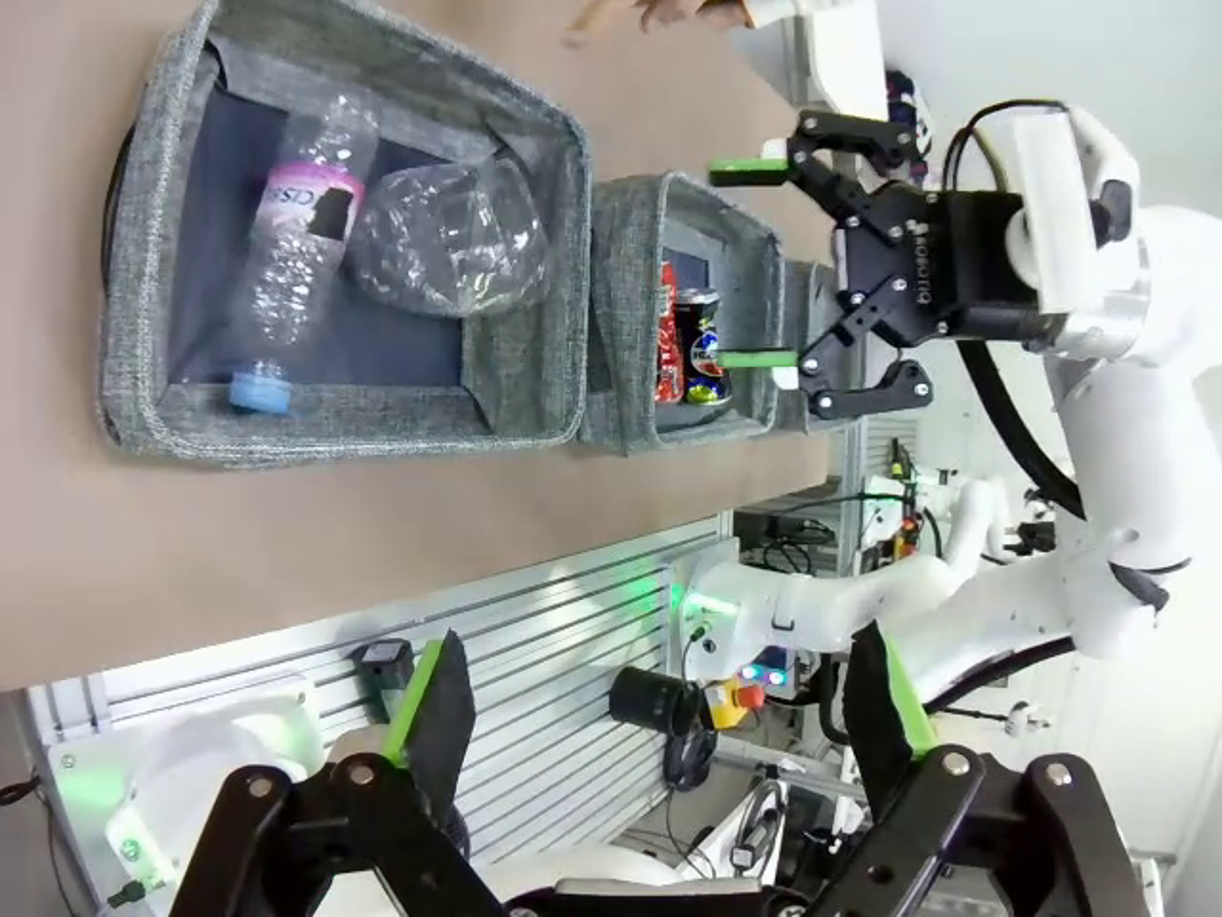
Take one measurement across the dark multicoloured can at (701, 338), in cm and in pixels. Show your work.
Actual size ~ 11.4 cm
Endpoints: (695, 290), (709, 403)
Apparent size = sqrt((709 - 695)**2 + (403 - 290)**2) = 114 px
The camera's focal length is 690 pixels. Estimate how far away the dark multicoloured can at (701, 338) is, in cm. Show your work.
Distance from the camera = focal length * actual size / apparent size = 690 * 11.4 / 114 = 69.0 cm
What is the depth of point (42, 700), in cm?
33.3
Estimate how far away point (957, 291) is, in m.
0.284
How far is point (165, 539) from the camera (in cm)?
30.0
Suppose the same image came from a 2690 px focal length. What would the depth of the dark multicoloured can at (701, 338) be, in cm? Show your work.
Distance from the camera = focal length * actual size / apparent size = 2690 * 11.4 / 114 = 269.0 cm
